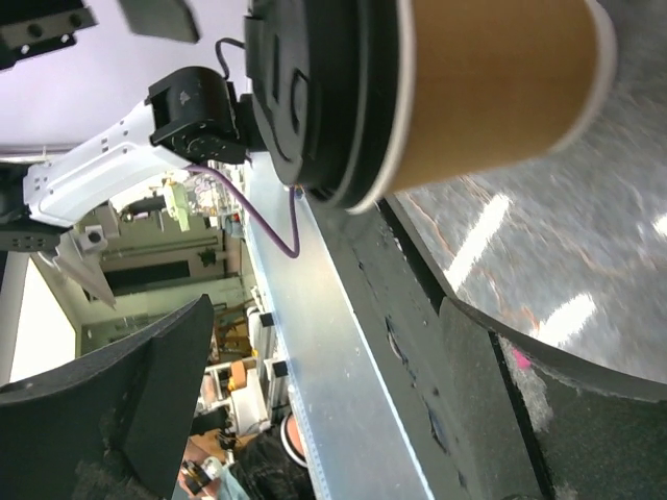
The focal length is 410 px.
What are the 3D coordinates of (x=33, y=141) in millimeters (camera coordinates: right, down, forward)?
(-500, -184, 677)

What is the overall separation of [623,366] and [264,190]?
2.084ft

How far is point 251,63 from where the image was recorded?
0.498 feet

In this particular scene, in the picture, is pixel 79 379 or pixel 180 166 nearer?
pixel 79 379

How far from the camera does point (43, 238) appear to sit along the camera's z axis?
47.3 centimetres

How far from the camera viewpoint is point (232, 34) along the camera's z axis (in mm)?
673

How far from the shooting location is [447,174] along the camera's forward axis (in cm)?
13.6

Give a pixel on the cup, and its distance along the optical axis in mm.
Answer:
[489, 84], 114 mm

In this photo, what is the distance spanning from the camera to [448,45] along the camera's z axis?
0.337ft

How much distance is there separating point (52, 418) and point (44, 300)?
597.8 cm

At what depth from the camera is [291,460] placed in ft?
2.721

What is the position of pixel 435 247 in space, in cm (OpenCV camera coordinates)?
(6.5, -0.2, 25.8)

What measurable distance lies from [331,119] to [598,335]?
0.447 ft

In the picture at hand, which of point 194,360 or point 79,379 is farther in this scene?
point 194,360

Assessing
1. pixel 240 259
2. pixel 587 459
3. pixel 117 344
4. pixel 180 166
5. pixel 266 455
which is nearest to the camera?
pixel 587 459

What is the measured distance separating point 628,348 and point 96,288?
97.4 centimetres

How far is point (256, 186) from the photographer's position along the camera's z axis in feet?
2.575

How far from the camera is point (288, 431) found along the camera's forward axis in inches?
32.38
